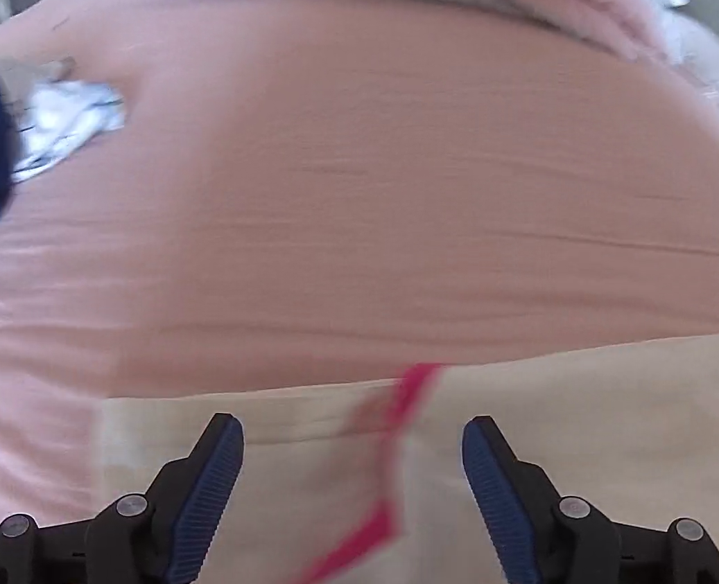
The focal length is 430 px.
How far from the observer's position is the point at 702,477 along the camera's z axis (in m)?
0.14

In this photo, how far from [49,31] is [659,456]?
86.8 centimetres

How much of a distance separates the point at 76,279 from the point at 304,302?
0.12 metres

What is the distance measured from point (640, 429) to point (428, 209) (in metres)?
0.15

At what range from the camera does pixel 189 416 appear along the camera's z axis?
0.15m

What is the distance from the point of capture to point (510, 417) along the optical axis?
0.16 m

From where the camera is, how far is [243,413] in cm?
15.2

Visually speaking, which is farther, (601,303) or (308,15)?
(308,15)

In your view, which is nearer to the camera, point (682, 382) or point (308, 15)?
point (682, 382)

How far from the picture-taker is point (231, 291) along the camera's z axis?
185 millimetres

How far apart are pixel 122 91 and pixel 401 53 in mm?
261

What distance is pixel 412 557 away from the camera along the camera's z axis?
0.405 feet

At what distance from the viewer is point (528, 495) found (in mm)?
75

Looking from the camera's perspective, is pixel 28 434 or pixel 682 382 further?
pixel 682 382

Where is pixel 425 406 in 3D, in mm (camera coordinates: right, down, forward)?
(25, 44, 157)

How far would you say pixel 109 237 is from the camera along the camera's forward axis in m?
0.20

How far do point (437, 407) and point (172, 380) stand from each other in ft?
0.34

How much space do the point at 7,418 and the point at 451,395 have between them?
19.2cm

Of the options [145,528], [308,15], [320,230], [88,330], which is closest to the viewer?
[145,528]

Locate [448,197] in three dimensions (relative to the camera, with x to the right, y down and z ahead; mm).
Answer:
(51, -54, 235)

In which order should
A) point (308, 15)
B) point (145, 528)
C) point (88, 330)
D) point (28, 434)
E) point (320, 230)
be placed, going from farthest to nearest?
point (308, 15) → point (320, 230) → point (88, 330) → point (28, 434) → point (145, 528)

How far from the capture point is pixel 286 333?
17.4cm

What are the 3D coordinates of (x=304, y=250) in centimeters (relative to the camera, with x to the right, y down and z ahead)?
(-2.6, -2.0, 20.3)
